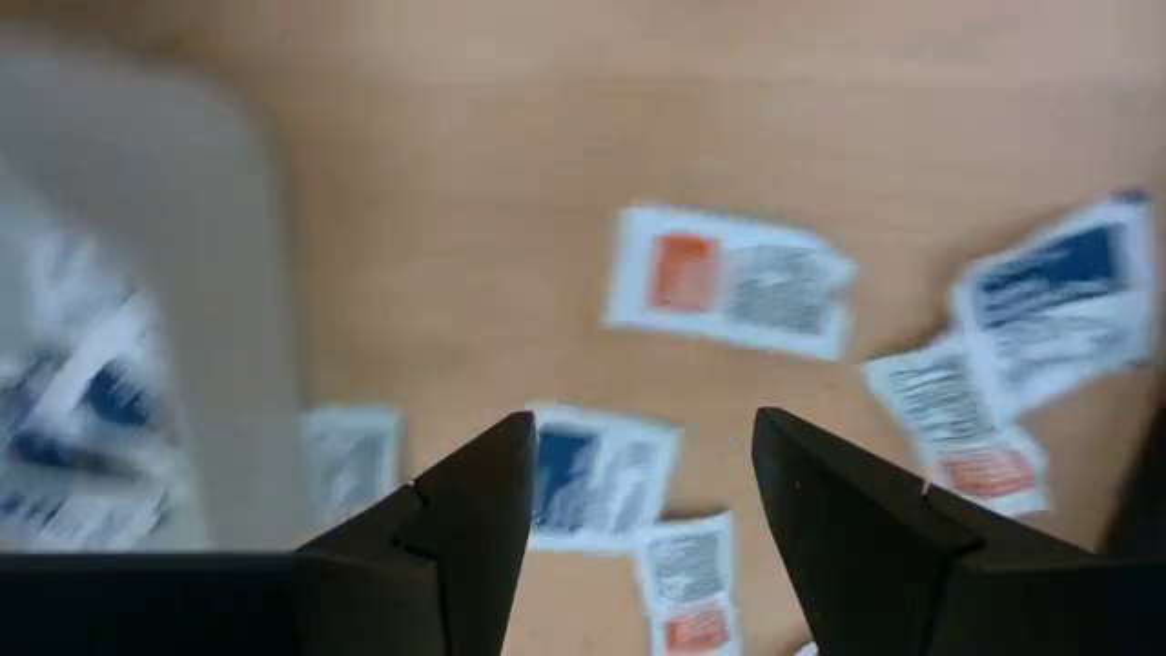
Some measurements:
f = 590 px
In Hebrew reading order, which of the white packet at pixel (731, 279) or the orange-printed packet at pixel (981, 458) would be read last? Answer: the white packet
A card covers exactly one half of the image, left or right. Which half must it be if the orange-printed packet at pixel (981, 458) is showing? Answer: left
